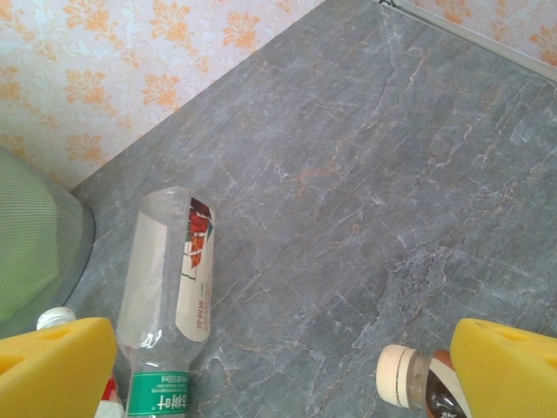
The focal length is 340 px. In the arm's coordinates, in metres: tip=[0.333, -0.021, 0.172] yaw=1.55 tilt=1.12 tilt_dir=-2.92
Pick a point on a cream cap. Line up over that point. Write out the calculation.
Cream cap: pixel (399, 376)
Where the gripper would land: (387, 387)
Offset right in the image ≈ 0.007 m
Offset up in the image ≈ 0.005 m
Image right, in the arm's axes = (cos(yaw), sin(yaw)) = (cos(1.55), sin(1.55)) = (0.021, 1.000)
Image up, in the arm's axes = (-sin(yaw), cos(yaw)) = (-1.000, 0.021)
Move = offset right · image right + offset up · image up = 0.007 · (0.021, 1.000) + 0.005 · (-1.000, 0.021) = (-0.005, 0.007) m
Goal = tip + move = (0.333, -0.021) + (-0.005, 0.007) = (0.328, -0.014) m
Length of the move = √((-0.005)² + 0.007²) = 0.009 m
Lined up before moving (within 0.02 m)? 0.009 < 0.02, so yes
